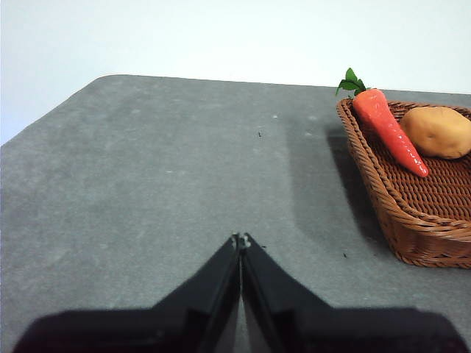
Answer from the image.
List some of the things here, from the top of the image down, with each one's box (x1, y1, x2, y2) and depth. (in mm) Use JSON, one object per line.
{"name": "red carrot", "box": [337, 68, 428, 177], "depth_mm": 429}
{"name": "brown wicker basket", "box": [337, 99, 471, 268], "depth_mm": 242}

